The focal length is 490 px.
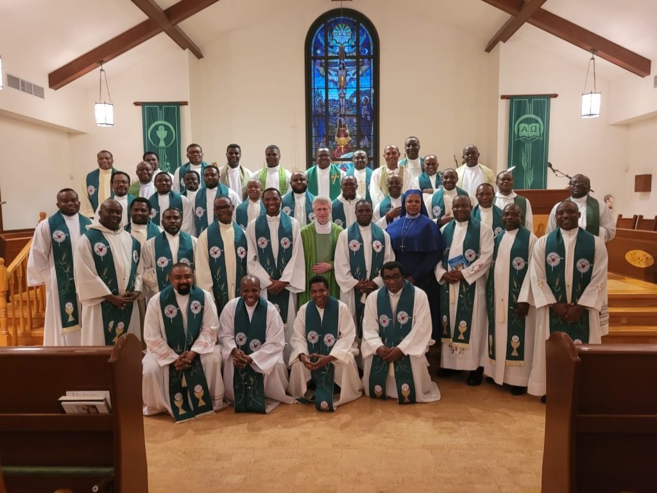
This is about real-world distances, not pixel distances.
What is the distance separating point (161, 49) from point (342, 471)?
34.4 ft

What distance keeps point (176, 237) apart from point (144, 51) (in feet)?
24.3

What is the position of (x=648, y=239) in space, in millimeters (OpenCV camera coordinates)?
(4619, -106, 7117)

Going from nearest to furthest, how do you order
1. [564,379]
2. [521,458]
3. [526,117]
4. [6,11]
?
[564,379]
[521,458]
[6,11]
[526,117]

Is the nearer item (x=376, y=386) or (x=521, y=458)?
(x=521, y=458)

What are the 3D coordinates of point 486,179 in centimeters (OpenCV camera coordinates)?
(240, -102, 749)

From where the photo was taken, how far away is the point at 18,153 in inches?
388

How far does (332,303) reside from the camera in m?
4.82

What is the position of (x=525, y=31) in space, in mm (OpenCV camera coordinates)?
(4213, -4597, 10547)

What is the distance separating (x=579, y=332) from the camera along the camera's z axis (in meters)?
4.60

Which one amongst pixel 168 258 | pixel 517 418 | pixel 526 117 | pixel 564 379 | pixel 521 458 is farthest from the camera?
pixel 526 117

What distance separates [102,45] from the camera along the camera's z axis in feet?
32.8

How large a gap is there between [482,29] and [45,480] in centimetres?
1184

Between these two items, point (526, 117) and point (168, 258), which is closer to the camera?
point (168, 258)

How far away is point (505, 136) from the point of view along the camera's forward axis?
1115 cm

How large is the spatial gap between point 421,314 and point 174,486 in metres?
2.61

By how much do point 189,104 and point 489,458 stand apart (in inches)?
394

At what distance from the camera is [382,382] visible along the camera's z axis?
4750 millimetres

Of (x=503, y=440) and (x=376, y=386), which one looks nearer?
(x=503, y=440)

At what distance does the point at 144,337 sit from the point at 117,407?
2357 millimetres

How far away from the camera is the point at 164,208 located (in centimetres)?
656

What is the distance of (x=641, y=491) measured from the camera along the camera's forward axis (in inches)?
91.0

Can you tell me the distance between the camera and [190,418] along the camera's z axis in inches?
173
